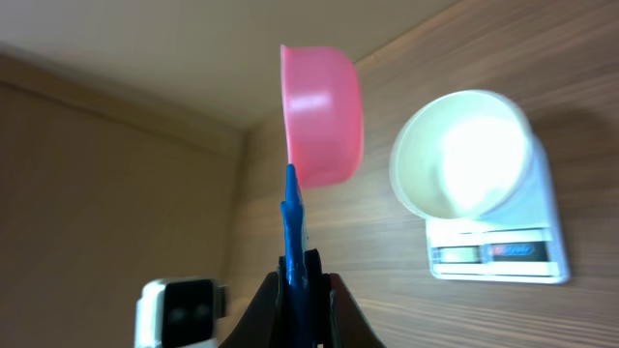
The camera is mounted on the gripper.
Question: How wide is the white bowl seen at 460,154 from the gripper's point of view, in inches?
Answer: 6.7 inches

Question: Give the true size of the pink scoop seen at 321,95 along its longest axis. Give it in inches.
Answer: 2.3 inches

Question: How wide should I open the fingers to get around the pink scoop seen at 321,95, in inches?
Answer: 1.3 inches

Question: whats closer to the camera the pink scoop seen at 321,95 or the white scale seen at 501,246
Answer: The pink scoop

